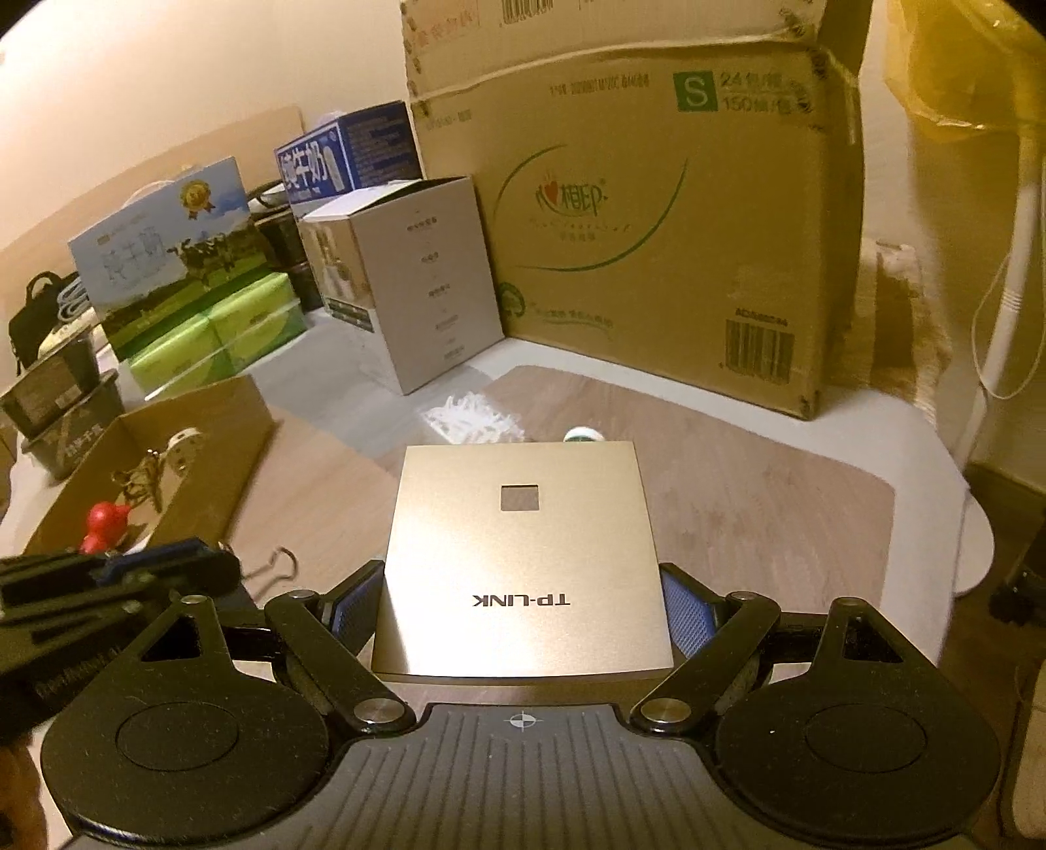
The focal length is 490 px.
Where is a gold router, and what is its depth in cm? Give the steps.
Location: (521, 565)
Endpoints: (386, 563), (656, 558)
Apparent size = √((656 - 386)² + (563 - 558)²) = 270 px
Actual size ≈ 7.4 cm
Distance from the camera = focal length · actual size / apparent size = 490 · 7.4 / 270 = 13.4 cm
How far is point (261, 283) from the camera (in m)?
0.602
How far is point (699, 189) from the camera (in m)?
0.281
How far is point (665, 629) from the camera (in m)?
0.114
